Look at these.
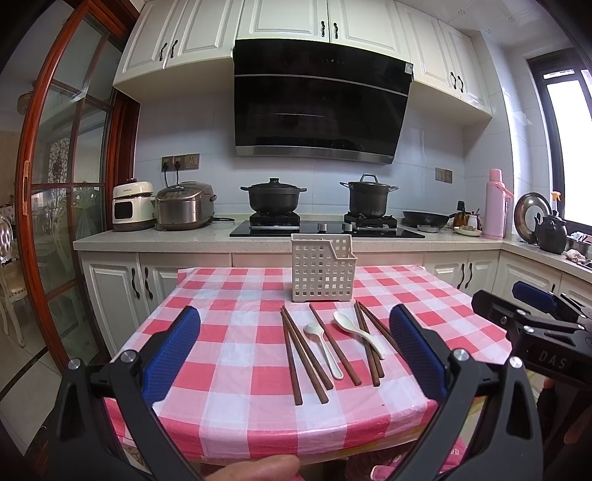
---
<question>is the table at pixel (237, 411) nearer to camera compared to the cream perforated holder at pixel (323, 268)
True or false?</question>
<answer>True</answer>
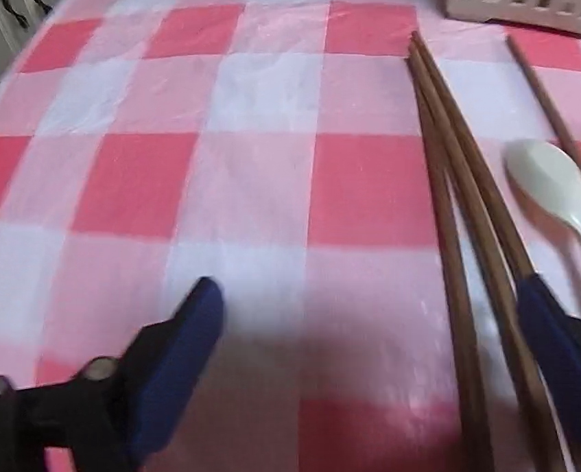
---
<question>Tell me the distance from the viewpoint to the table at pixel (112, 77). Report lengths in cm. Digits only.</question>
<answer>22.8</answer>
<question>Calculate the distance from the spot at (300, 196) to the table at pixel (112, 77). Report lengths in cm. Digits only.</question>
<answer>14.6</answer>
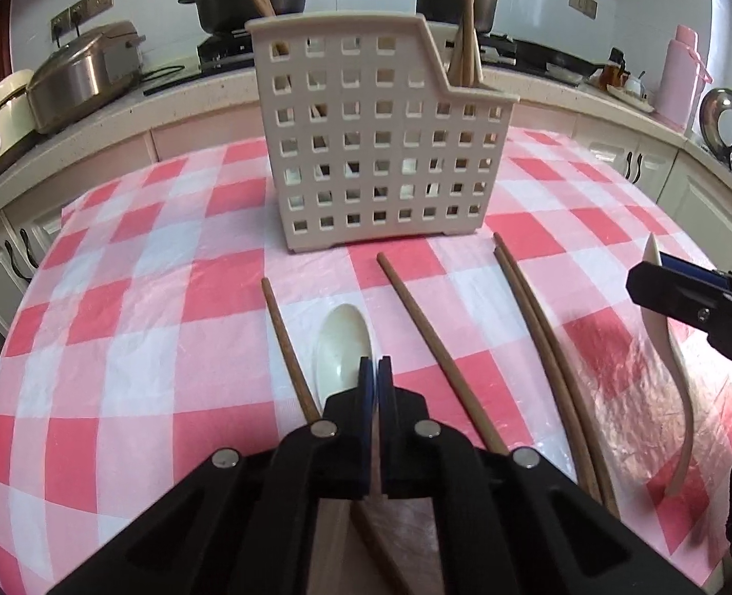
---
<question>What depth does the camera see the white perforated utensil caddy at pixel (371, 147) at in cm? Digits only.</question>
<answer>16.0</answer>
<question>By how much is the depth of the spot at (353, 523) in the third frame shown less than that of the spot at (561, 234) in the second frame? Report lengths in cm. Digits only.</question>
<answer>4.8</answer>
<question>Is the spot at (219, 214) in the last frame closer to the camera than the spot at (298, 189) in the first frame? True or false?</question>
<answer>True</answer>
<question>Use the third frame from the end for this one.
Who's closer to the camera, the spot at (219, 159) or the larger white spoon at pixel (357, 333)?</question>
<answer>larger white spoon at pixel (357, 333)</answer>
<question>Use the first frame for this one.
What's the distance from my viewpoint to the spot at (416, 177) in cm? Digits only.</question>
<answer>134.0</answer>
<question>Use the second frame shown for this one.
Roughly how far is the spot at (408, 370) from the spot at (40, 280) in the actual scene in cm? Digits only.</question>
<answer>15.9</answer>
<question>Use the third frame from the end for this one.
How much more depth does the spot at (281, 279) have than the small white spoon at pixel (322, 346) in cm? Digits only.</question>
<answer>32.5</answer>
